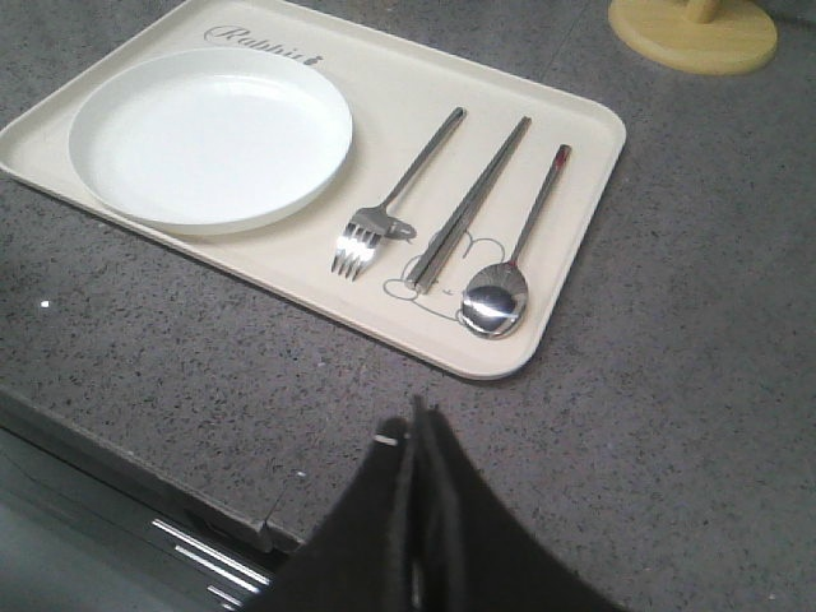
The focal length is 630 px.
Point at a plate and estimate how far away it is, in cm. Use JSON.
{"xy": [202, 140], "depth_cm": 43.8}
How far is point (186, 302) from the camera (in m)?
0.361
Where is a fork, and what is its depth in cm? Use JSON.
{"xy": [372, 223], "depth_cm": 38.9}
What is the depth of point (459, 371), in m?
0.330
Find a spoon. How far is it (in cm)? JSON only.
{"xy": [494, 298], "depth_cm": 36.3}
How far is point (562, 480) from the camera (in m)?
0.310
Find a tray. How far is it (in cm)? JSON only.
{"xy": [400, 86], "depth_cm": 49.5}
